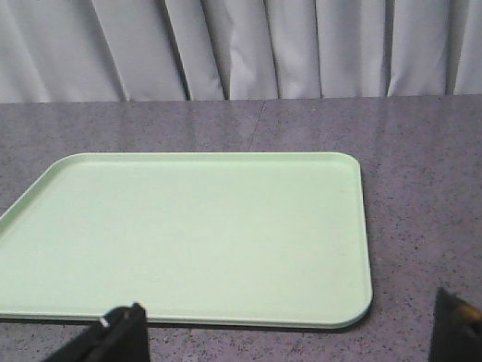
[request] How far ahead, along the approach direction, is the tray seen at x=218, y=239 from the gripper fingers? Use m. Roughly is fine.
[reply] 0.30 m
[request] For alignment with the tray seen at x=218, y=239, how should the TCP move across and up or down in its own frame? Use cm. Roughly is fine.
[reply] left 6 cm; down 11 cm
